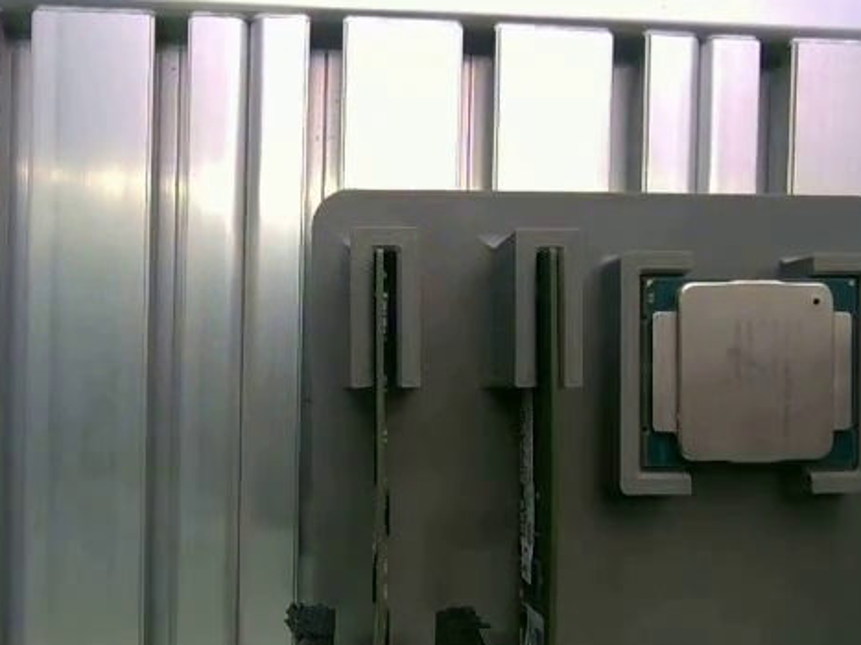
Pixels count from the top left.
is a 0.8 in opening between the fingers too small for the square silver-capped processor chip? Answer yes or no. yes
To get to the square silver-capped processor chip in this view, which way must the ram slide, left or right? right
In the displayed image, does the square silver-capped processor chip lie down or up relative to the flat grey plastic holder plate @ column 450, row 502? up
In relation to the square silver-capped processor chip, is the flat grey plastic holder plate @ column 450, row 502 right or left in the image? left
